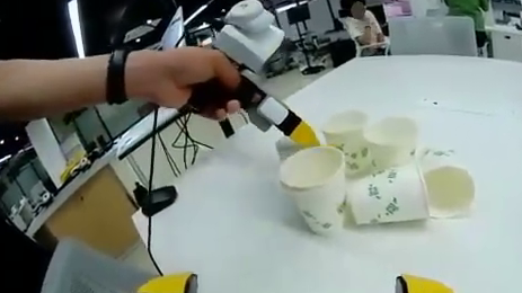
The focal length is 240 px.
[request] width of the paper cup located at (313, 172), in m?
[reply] Approximately 0.06 m.
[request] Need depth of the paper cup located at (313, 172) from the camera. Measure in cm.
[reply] Approximately 27 cm.
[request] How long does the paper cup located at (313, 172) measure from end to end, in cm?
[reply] Approximately 10 cm.
